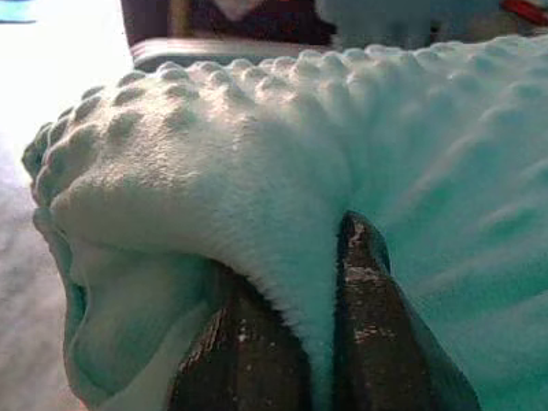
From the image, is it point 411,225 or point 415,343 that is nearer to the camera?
point 415,343

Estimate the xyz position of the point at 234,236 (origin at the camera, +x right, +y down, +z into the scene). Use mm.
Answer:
(-5, 4, 73)

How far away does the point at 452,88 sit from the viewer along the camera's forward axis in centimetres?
15.6

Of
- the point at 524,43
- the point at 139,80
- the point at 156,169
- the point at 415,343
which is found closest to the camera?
the point at 415,343

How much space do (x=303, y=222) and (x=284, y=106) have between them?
0.047 meters

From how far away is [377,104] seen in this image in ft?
0.461

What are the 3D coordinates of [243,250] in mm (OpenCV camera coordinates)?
(-4, 6, 72)

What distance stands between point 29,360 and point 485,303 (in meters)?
0.991

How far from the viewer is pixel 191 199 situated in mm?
79

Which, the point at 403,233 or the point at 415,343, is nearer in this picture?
the point at 415,343

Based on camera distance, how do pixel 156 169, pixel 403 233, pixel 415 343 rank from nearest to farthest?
pixel 415 343, pixel 156 169, pixel 403 233

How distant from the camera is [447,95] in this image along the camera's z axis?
0.152m

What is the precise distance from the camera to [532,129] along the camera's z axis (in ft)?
0.446

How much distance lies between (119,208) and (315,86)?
0.243 ft

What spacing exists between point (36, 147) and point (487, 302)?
121mm

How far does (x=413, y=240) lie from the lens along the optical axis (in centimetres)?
11.1

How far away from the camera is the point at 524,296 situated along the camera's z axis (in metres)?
0.099

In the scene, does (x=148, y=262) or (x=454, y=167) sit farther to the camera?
(x=454, y=167)

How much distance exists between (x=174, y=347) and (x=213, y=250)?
0.024m

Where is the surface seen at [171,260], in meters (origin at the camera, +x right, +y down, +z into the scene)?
(-0.017, 0.009, 0.093)

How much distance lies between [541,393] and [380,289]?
1.53 inches

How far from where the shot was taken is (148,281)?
0.322 feet

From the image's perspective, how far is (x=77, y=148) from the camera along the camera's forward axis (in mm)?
124
